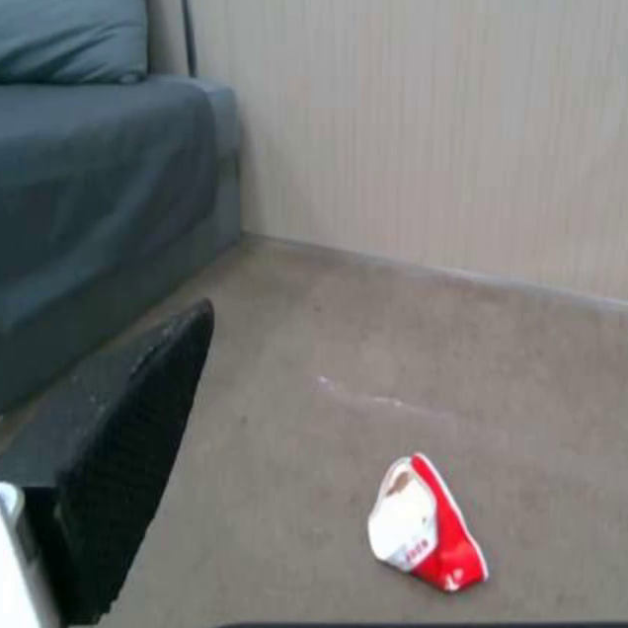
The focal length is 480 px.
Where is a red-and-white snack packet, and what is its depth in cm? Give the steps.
Pixel: (420, 535)
Endpoints: (374, 555), (459, 510)
Size in the image = sqrt((459 - 374)^2 + (555 - 510)^2) = 96 px
Physical size: about 10.7 cm
Depth = focal length * physical size / size in the image = 480 * 10.7 / 96 = 53.5 cm
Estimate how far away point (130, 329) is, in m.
0.929
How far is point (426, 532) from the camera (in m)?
0.539
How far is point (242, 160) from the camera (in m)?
1.227
